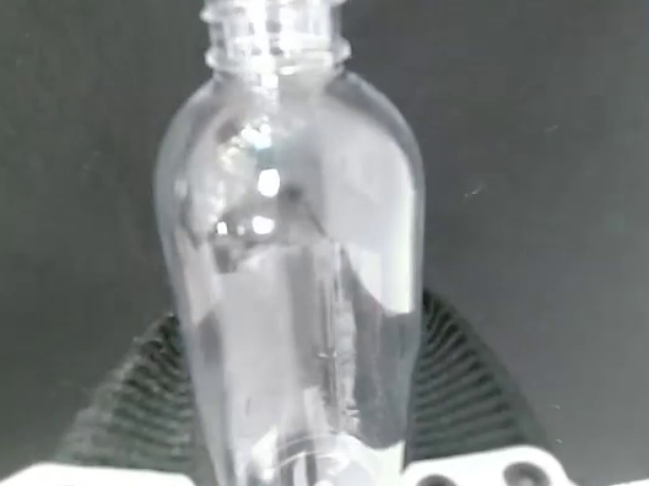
**Question:** Which sits closer to the camera, the surface at <482, 255> or the surface at <22, 289>, in this frame?
**Answer:** The surface at <22, 289>

**Question:** distance camera the surface at <583, 282>
In centimeters, please.
**Answer:** 20.7 centimetres

**Question:** Which is farther away in this picture, the surface at <122, 330> or the surface at <626, 201>?
**Answer:** The surface at <626, 201>

**Question:** Kindly provide the distance between the surface at <583, 282> and the surface at <122, 330>. In centimeters, please.
**Answer:** 16.2 centimetres

